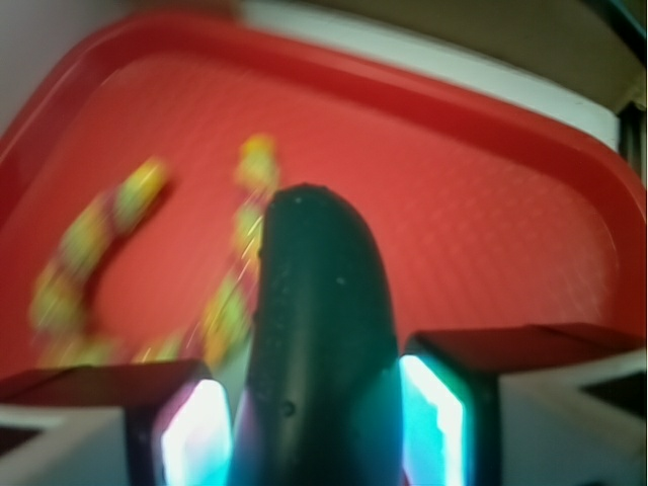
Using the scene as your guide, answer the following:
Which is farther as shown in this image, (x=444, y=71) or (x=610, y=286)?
(x=444, y=71)

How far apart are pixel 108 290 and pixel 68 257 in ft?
0.09

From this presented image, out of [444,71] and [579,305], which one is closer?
[579,305]

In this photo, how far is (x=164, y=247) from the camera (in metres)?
0.15

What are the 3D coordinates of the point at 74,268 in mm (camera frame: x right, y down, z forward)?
(-106, 9, 146)

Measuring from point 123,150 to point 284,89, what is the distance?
0.281ft

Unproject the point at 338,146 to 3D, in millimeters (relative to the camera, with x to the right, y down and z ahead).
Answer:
(15, -48, 158)

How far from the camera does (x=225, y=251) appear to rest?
146mm

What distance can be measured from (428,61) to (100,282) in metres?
0.21

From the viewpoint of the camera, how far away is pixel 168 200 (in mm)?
153

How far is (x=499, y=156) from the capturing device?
15.3cm

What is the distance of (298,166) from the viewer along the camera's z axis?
0.510 feet

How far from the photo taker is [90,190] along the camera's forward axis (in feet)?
0.51

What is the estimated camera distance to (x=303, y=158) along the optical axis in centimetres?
15.7

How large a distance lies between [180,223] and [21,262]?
81 millimetres

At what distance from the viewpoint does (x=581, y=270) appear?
5.42 inches

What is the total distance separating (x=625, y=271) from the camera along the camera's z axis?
13.5cm

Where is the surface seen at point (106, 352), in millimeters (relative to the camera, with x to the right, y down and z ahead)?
(-85, 44, 136)

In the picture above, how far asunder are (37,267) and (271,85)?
144 mm

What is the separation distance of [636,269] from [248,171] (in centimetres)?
17.8

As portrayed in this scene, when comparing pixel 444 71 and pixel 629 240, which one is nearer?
pixel 629 240
